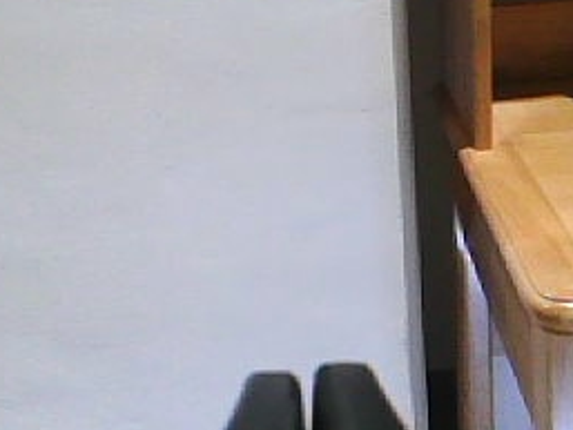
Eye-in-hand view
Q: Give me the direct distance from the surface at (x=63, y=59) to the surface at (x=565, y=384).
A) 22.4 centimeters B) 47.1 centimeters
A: B
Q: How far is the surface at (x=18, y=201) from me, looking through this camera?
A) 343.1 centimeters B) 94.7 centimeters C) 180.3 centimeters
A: B
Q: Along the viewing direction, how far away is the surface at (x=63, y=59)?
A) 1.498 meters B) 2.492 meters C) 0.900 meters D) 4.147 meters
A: C
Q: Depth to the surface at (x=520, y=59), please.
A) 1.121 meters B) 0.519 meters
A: A
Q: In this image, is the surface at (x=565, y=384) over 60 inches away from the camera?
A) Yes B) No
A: B
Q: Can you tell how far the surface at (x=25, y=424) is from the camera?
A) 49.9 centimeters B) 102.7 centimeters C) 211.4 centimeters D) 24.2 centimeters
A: B
